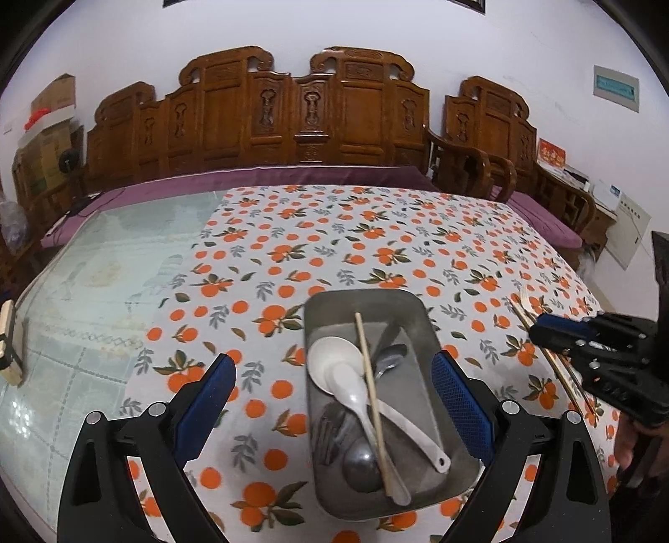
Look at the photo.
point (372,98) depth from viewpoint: 1.019 metres
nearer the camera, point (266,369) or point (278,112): point (266,369)
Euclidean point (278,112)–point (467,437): 1.349 metres
